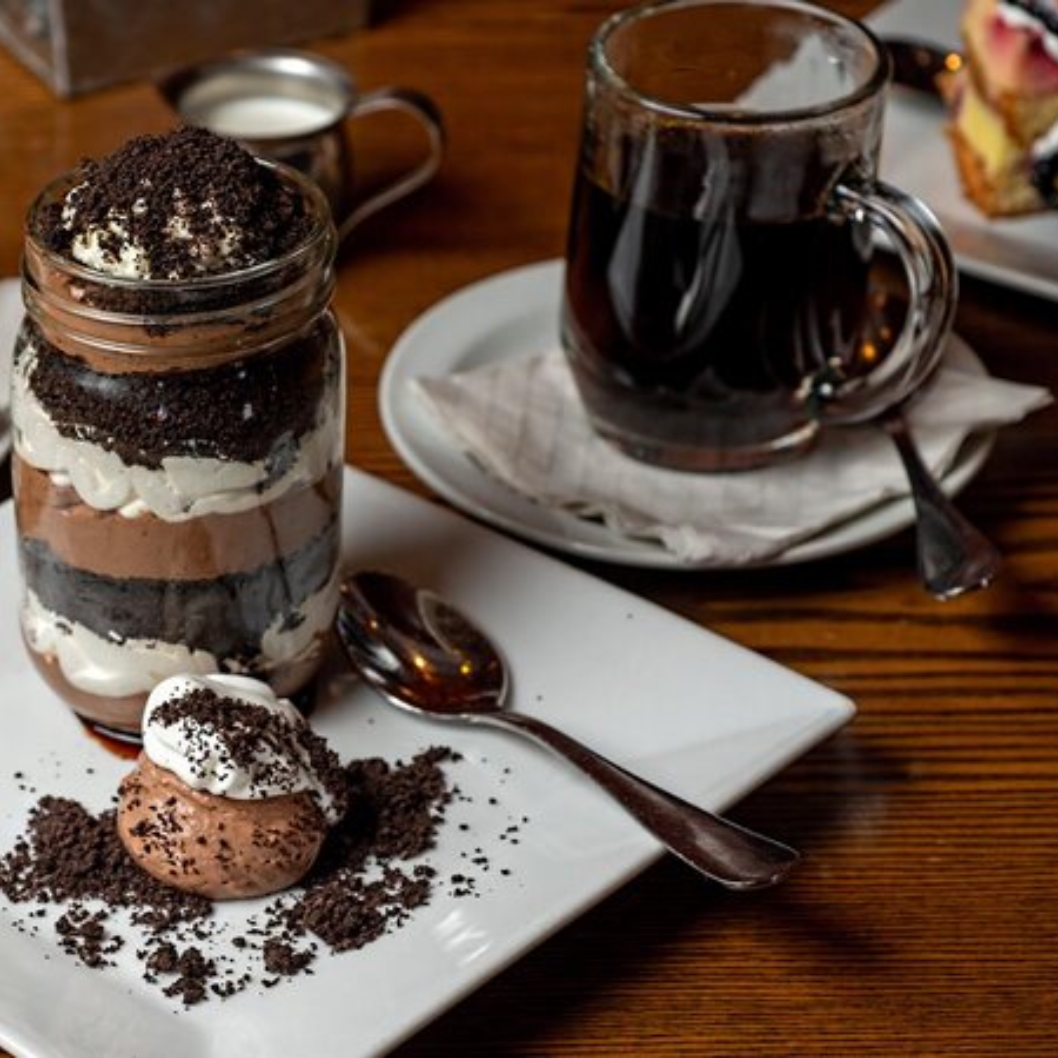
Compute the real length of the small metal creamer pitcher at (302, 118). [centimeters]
Roughly 8.8 cm.

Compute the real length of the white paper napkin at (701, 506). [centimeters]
Roughly 15.7 cm.

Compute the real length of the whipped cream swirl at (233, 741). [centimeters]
Roughly 4.7 cm.

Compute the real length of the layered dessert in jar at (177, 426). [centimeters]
Roughly 13.4 cm.

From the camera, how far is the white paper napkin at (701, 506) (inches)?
Roughly 34.1 in.

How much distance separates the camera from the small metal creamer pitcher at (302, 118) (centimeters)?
Roughly 101.6 cm.

